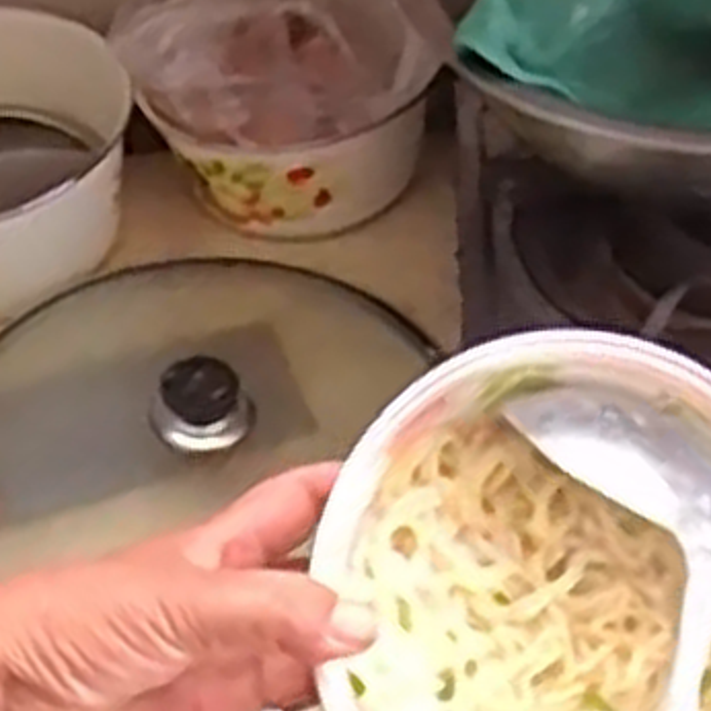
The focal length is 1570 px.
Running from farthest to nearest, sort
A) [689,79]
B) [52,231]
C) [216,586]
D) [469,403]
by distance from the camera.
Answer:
[52,231] → [689,79] → [469,403] → [216,586]

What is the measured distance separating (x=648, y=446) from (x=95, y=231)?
1.843 feet

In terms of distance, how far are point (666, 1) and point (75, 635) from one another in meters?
0.465

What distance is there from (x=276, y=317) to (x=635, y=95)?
26.3 cm

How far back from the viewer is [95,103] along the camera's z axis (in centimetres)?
101.1

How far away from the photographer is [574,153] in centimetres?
81.4

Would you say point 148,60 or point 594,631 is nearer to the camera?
point 594,631

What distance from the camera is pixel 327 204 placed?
97.9cm

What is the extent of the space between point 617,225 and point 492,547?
388 mm

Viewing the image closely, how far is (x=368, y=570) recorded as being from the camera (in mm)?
500

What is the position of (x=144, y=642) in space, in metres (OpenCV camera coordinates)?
(-0.059, 0.080, 0.434)

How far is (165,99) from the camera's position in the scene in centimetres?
95.4

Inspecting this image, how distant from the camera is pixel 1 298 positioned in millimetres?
955

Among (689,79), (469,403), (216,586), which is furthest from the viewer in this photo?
(689,79)

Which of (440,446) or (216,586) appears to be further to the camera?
(440,446)

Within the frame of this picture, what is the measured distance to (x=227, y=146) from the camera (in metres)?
0.937

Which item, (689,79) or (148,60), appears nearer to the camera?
(689,79)

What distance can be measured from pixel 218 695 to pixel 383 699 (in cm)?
5.2

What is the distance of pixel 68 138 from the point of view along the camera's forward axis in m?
1.016

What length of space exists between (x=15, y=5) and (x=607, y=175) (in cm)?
41.3

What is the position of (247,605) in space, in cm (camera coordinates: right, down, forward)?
(-3.0, 7.0, 43.7)

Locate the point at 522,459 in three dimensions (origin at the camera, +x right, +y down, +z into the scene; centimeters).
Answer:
(5.5, 3.4, 51.4)

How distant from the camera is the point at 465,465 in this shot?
51.0cm
